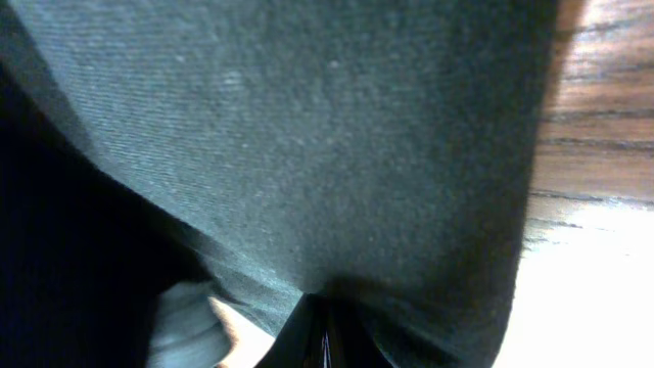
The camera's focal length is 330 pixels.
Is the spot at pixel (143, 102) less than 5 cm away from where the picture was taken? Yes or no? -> no
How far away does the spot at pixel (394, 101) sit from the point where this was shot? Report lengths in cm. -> 6.1 cm
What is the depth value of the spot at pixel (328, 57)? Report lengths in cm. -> 6.1 cm
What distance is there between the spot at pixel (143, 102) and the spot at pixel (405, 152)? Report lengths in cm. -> 7.0 cm
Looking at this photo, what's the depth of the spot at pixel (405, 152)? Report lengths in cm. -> 6.6 cm
